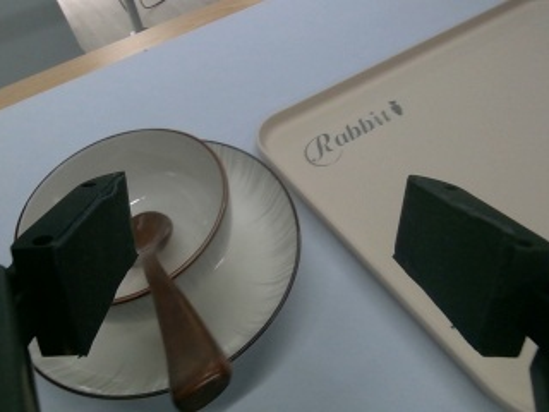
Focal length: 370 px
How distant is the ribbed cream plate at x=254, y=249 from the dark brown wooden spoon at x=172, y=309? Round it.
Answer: 5 inches
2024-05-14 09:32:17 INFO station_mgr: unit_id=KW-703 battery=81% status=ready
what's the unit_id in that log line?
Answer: The unit_id is KW-703.
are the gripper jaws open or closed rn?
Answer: open
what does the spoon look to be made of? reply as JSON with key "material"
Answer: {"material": "wood"}
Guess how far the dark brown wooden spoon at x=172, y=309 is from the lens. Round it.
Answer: 5 inches
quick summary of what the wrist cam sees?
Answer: A bowl with a spoon in it sits on a plate next to a beige tray on a pale blue surface, with two dark gripper fingers in the foreground.
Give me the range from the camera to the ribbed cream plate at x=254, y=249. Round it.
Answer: 10 inches
